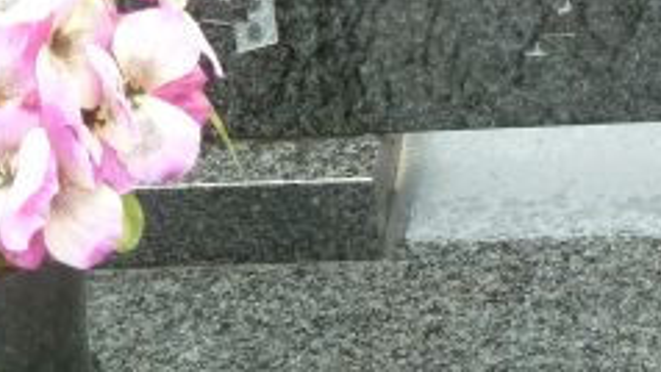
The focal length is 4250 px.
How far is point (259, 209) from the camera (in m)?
2.68
